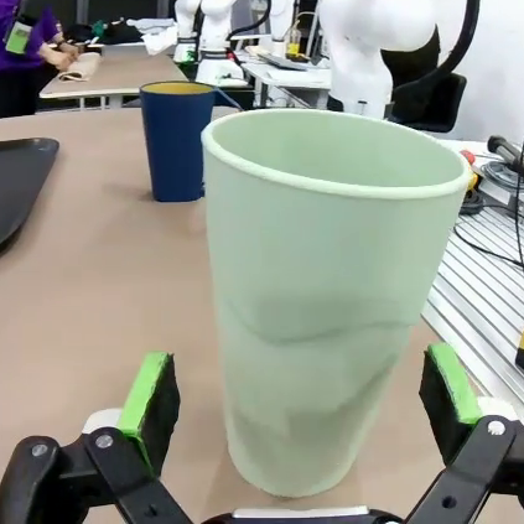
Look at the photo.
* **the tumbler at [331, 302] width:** 7 cm
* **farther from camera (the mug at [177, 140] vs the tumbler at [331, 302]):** The mug
